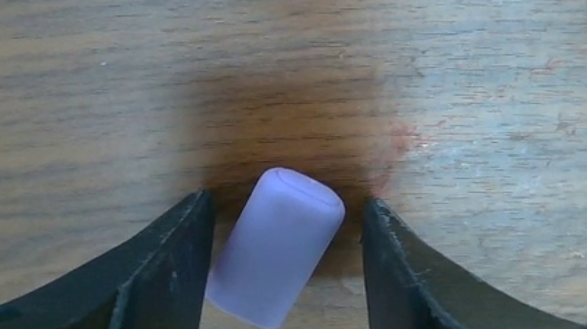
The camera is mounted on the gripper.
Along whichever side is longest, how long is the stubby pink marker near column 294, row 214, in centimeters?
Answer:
Around 4.1 cm
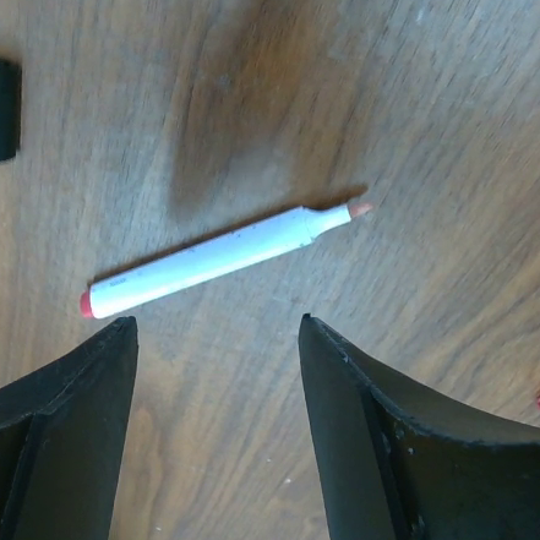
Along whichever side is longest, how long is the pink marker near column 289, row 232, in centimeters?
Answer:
Around 11.1 cm
